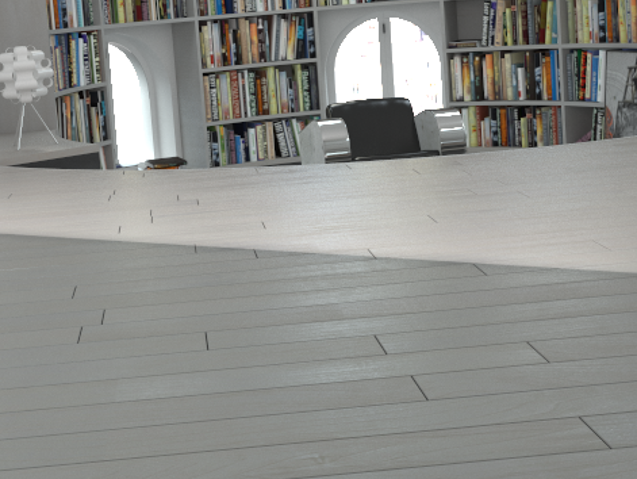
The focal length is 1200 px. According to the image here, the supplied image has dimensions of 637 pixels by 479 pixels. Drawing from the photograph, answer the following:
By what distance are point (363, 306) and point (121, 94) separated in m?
27.3

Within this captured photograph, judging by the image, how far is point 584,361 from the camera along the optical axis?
2.10 m

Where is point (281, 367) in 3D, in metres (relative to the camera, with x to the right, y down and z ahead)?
(-0.07, 0.23, 2.17)

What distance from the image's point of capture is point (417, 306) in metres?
2.52

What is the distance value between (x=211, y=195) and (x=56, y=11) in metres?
3.66

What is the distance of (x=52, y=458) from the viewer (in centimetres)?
179

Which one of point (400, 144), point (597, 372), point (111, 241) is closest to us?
point (597, 372)

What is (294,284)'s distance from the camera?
9.10 feet

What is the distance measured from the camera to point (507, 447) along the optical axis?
1745mm

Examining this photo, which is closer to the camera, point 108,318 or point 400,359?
point 400,359

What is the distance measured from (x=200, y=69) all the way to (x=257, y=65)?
46cm

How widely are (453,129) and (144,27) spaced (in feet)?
9.47

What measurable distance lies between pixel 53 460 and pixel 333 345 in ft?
2.18

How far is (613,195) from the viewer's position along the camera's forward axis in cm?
364

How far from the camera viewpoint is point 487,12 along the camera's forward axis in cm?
862

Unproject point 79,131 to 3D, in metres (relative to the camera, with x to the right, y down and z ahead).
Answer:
(-1.55, -0.69, 7.66)

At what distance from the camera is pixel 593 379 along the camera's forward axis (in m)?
2.01

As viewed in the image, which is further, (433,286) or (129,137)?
(129,137)

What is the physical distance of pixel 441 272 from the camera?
2805 millimetres

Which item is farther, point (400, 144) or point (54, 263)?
point (400, 144)

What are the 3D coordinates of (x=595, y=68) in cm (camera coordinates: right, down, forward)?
(183, -114, 807)

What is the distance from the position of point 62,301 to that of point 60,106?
4.85m

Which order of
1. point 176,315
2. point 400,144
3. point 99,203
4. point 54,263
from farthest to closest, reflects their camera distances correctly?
point 400,144 → point 99,203 → point 54,263 → point 176,315
